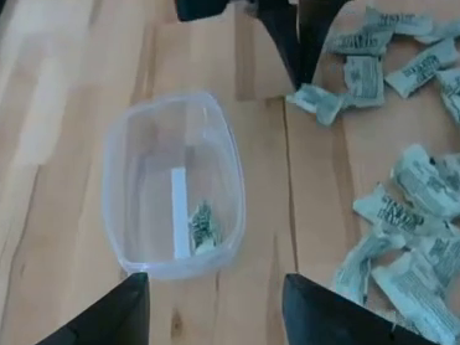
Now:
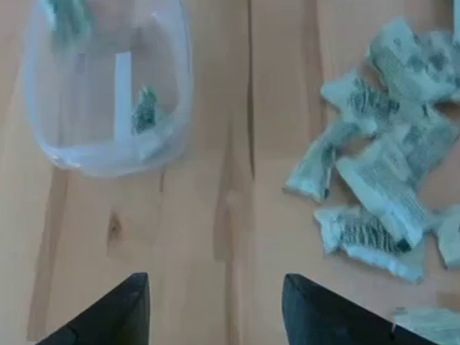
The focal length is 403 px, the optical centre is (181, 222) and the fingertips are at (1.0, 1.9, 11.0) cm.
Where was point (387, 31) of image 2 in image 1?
[407, 156]
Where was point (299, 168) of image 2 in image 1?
[339, 275]
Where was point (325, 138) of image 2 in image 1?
[360, 249]
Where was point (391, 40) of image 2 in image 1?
[411, 163]
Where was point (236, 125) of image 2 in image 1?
[280, 235]
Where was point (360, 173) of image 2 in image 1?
[393, 282]
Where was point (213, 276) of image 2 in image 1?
out of view
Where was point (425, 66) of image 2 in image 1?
[444, 186]
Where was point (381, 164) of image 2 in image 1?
[411, 274]
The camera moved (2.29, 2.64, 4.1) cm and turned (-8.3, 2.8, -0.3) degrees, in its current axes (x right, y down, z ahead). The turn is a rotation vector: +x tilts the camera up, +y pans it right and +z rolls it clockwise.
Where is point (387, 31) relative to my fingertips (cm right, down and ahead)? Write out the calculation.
Same point in image 1: (407, 156)
Lens distortion: small
Corrected for the turn = (407, 156) rotated by (8.3, -2.8, 0.3) degrees = (389, 98)
Disparity in y = 98 − 31 = 67 px
Pixels from centre = 98 − 222 = -124 px
Depth = (focal length × move down − pixels from centre × move ahead) / disparity = (403 × 2.64 − (-124) × 4.1) / 67 = (1063.92 − (-508.4)) / 67 = 1572.32 / 67 = 23.5 cm
Right of the camera ≈ 12.2 cm
Down from the camera ≈ -11.2 cm
From the fingertips = (right, down, depth) − fingertips = (12.2, -11.2, 23.5) − (1.0, 1.9, 11.0) = (11.2, -13.1, 12.5) cm
Between the fingers? no
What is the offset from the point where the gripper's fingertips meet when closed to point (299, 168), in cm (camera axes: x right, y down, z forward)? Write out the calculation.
Same point in image 1: (339, 275)
Lens distortion: small
Corrected for the turn = (339, 275) rotated by (8.3, -2.8, 0.3) degrees = (315, 217)
Disparity in y = 217 − 168 = 49 px
Pixels from centre = 217 − 222 = -5 px
Depth = (focal length × move down − pixels from centre × move ahead) / disparity = (403 × 2.64 − (-5) × 4.1) / 49 = (1063.92 − (-20.5)) / 49 = 1084.42 / 49 = 22.1 cm
Right of the camera = (x − centre x) × depth / focal length = (299 − 181) × 22.1 / 403 = 6.5 cm
Down from the camera = (y − centre y) × depth / focal length = (168 − 222) × 22.1 / 403 = -3.0 cm
From the fingertips = (right, down, depth) − fingertips = (6.5, -3.0, 22.1) − (1.0, 1.9, 11.0) = (5.5, -4.9, 11.1) cm
Between the fingers? no
